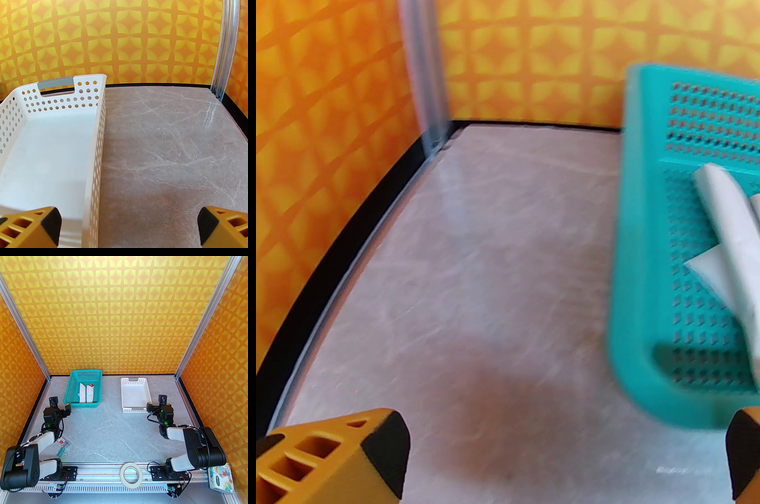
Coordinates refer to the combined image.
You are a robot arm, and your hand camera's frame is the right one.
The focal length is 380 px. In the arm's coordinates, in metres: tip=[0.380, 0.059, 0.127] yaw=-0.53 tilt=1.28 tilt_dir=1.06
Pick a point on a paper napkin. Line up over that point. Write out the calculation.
Paper napkin: at (747, 281)
Where the gripper would land: (547, 482)
Offset right in the picture ≈ 0.135 m
Offset up in the picture ≈ 0.106 m
Picture right, in the arm's axes = (cos(yaw), sin(yaw)) = (cos(-0.53), sin(-0.53)) = (0.863, -0.506)
Picture up, in the arm's axes = (-sin(yaw), cos(yaw)) = (0.506, 0.863)
Move = offset right · picture right + offset up · picture up = 0.135 · (0.863, -0.506) + 0.106 · (0.506, 0.863) = (0.170, 0.023) m
Goal = tip + move = (0.380, 0.059) + (0.170, 0.023) = (0.550, 0.082) m
Length of the move = √(0.170² + 0.023²) = 0.172 m
Lined up before the move (within 0.02 m)? 0.172 ≥ 0.02, so no
